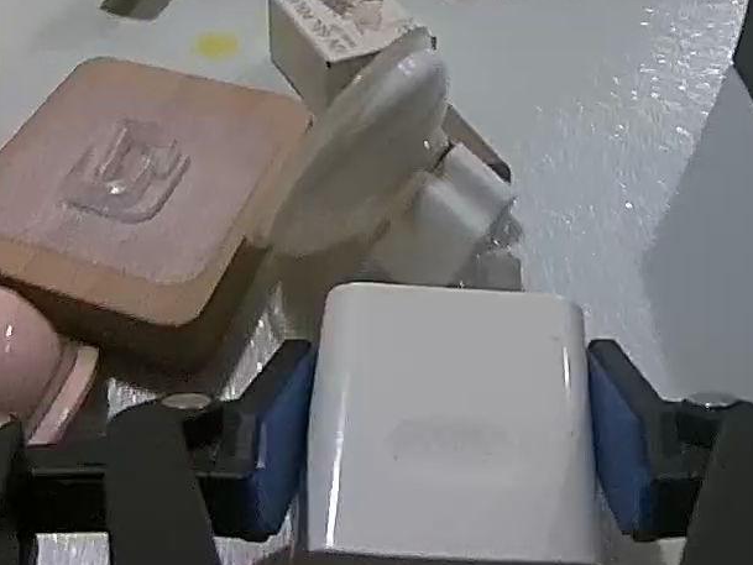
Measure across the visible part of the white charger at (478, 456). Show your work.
Physical size: about 3.8 cm
Edges: (307, 446), (593, 463)
Size in pixels = sqrt((593 - 307)^2 + (463 - 446)^2) = 287 px
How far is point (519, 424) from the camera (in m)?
0.121
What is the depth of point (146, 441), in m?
0.091
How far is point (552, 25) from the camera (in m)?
0.286
